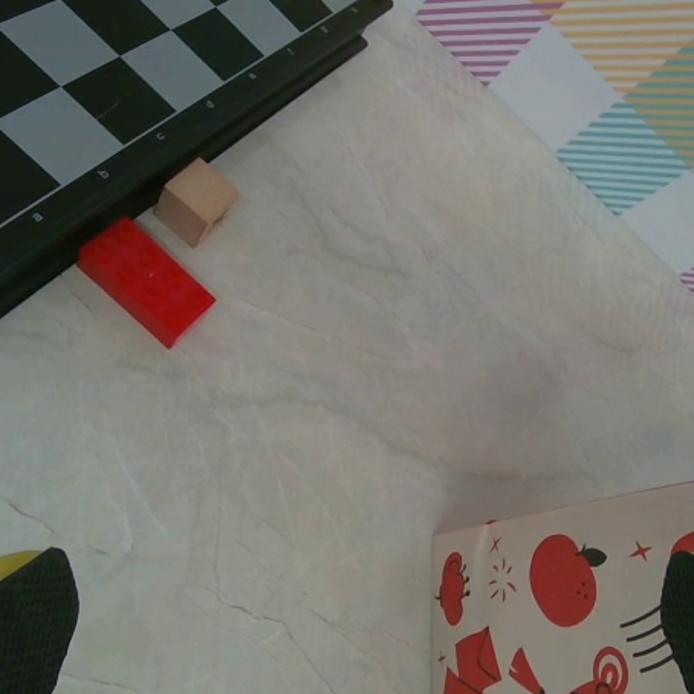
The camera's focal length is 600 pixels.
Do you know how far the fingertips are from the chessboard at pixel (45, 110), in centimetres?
29 cm
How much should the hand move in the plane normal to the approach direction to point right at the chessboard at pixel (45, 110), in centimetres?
left: 15 cm and up: 5 cm
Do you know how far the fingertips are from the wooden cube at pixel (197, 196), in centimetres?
27 cm
